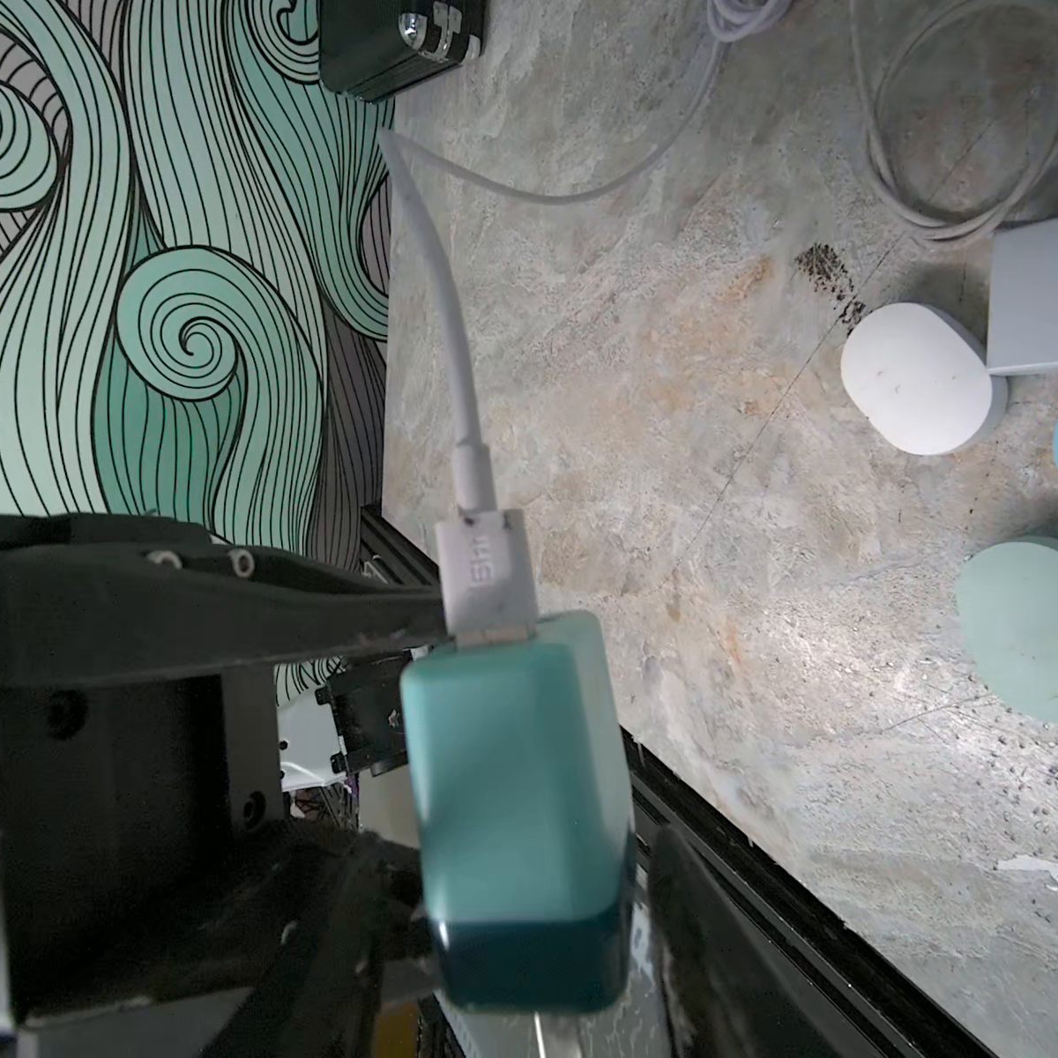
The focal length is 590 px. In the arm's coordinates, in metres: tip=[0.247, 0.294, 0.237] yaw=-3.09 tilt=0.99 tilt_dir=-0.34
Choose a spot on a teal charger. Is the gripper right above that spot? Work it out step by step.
Teal charger: at (514, 740)
Going straight down, the gripper lands at: (980, 626)
Gap right in the picture ≈ 0.013 m (as if seen from straight overhead; perspective puts the point's pixel left of the landing spot)
Gap up in the picture ≈ 0.027 m (as if seen from straight overhead; perspective puts the point's pixel below the landing spot)
Picture right, in the arm's axes = (cos(yaw), sin(yaw)) = (cos(-3.09), sin(-3.09)) = (-0.999, -0.052)
Picture up, in the arm's axes = (-sin(yaw), cos(yaw)) = (0.052, -0.999)
Move = gap right × picture right + gap up × picture up = 0.013 × (-0.999, -0.052) + 0.027 × (0.052, -0.999) = (-0.012, -0.028) m
New position = tip + move = (0.247, 0.294) + (-0.012, -0.028) = (0.235, 0.266) m
Distance to move = √((-0.012)² + (-0.028)²) = 0.030 m
Lined up (within 0.02 m)? 0.030 ≥ 0.02, so no
